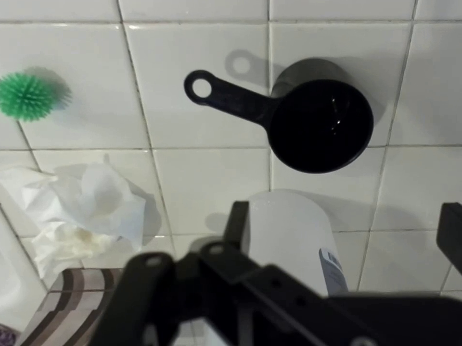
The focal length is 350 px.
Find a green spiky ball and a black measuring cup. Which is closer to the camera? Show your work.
Green spiky ball: pixel (25, 96), depth ≈ 26.7 cm
Black measuring cup: pixel (319, 127), depth ≈ 30.8 cm
Comparison: 26.7 < 30.8
Closer: green spiky ball
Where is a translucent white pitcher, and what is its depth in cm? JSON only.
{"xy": [286, 230], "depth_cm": 31.8}
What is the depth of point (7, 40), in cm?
27.0
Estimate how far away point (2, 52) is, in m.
0.275
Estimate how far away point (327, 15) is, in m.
0.269
